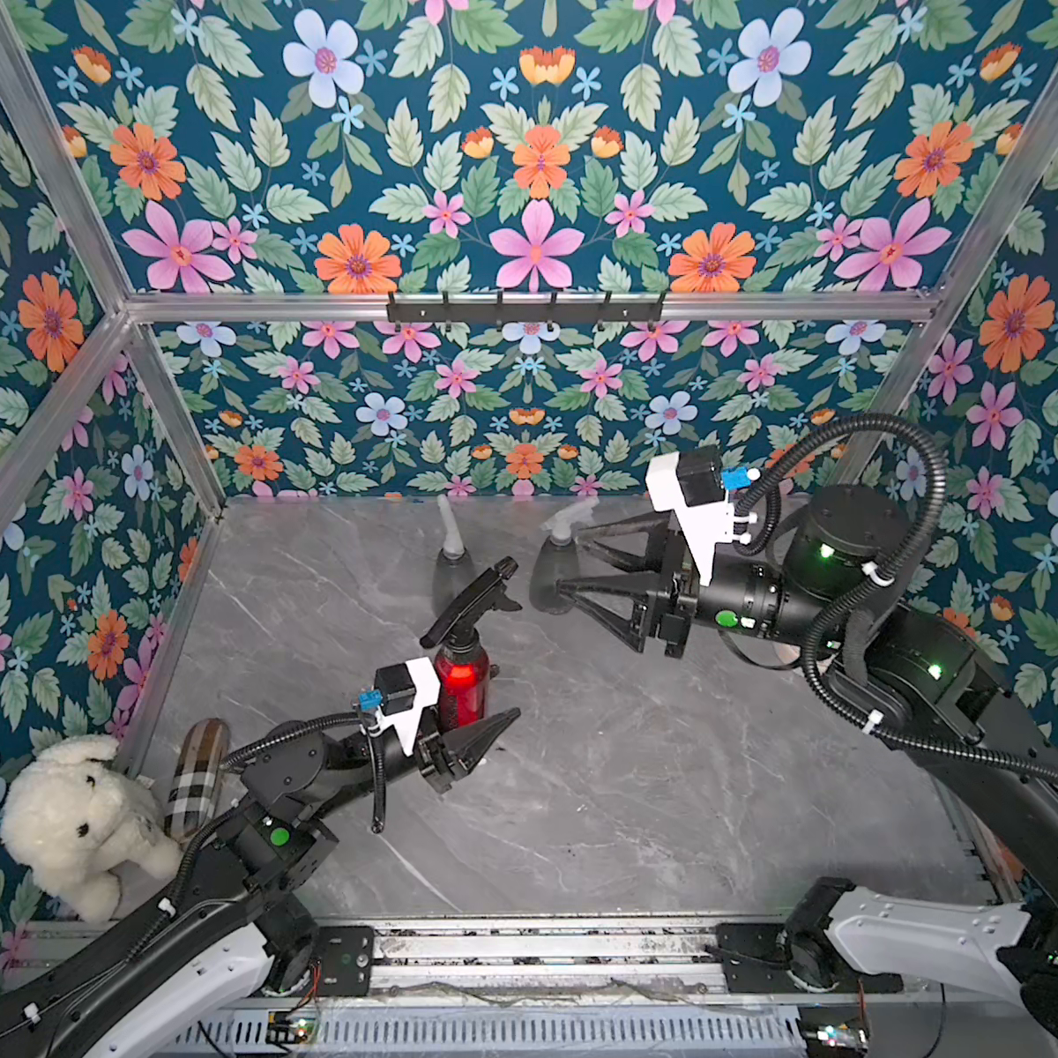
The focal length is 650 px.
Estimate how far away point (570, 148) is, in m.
0.80
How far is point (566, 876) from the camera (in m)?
0.82
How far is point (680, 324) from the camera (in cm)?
99.4
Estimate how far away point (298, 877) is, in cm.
56.1
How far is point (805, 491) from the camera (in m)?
1.26
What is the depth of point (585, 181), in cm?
82.9
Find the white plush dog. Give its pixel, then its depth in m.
(74, 822), 0.680 m
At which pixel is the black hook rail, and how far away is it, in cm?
(445, 313), 93.4 cm
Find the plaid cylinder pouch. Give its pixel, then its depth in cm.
(194, 791), 84.8 cm
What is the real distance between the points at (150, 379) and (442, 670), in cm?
80.0
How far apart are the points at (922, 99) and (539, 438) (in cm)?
66.9
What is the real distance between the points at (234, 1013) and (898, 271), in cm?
128.7
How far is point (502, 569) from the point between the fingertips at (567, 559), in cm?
5.7
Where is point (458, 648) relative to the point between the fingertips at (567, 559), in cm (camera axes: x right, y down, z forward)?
-8.6, 7.0, -1.0
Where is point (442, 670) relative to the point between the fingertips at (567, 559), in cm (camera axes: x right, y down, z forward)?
-10.2, 9.2, 1.7
